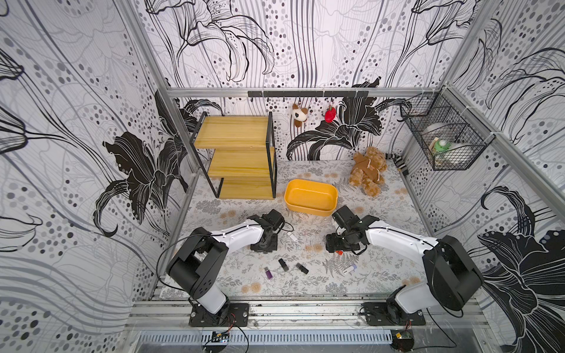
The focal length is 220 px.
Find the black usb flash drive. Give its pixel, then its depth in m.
(285, 266), 0.859 m
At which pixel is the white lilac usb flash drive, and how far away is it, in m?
(353, 267), 0.852 m
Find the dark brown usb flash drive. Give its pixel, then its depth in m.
(305, 271), 0.850 m
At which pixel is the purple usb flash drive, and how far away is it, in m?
(269, 274), 0.845 m
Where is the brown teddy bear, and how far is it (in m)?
(369, 167), 1.077 m
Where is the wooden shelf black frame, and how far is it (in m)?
(244, 147), 0.811 m
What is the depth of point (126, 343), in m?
0.71
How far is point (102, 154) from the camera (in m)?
0.64
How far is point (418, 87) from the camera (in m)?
0.95
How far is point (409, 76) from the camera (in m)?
0.91
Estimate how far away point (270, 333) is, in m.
0.72
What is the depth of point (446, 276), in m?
0.43
